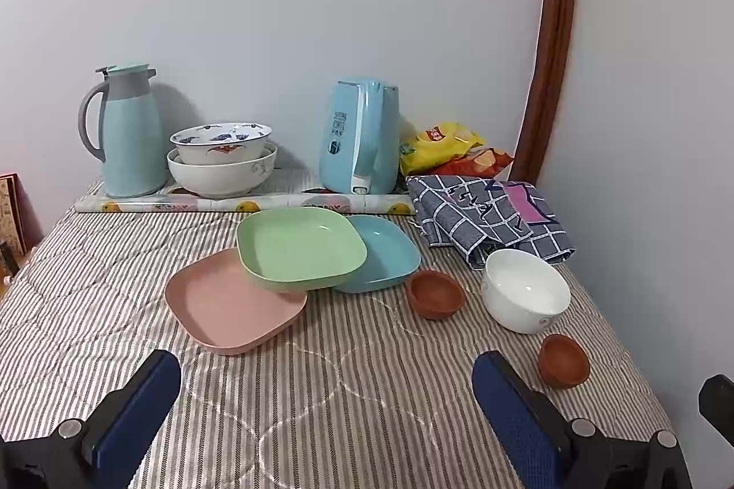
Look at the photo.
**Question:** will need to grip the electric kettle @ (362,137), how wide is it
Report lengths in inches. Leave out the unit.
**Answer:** 5.2

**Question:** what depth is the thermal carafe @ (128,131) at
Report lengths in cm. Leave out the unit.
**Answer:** 50.8

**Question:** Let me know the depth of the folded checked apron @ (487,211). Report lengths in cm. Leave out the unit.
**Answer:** 54.0

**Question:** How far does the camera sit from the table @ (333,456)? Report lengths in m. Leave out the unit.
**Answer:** 0.259

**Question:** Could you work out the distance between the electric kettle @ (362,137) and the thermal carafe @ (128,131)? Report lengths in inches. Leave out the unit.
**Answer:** 15.6

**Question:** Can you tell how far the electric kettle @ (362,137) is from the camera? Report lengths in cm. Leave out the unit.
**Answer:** 49.8

